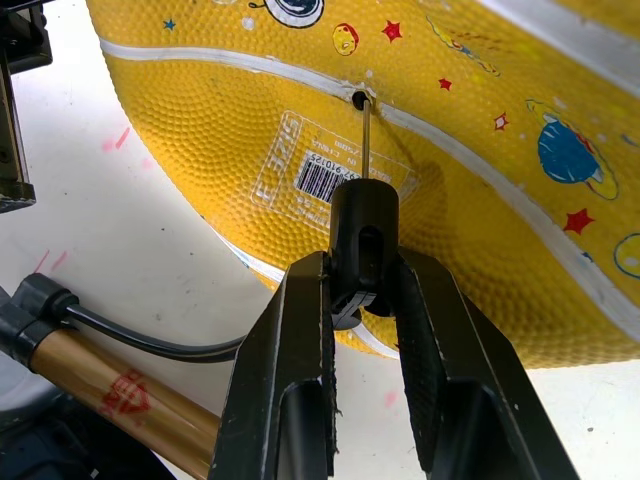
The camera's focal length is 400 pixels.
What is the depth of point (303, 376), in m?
0.061
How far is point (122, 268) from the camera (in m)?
0.240
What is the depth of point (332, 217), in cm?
9.9
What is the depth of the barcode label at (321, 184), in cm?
13.3
